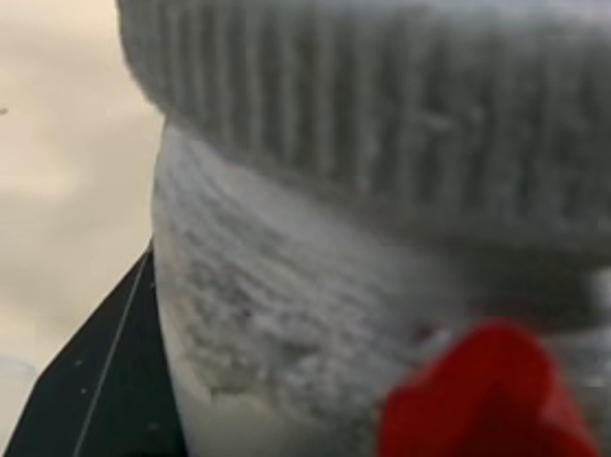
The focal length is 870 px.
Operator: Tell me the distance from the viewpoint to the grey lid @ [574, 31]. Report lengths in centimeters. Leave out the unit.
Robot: 4.9
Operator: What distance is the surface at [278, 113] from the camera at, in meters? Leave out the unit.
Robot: 0.057
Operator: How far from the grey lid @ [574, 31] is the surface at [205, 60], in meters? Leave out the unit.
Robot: 0.024
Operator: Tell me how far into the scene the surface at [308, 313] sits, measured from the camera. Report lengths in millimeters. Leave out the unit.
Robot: 60
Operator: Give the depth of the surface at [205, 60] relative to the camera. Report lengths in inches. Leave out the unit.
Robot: 2.3
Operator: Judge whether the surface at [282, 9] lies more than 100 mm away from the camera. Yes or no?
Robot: No
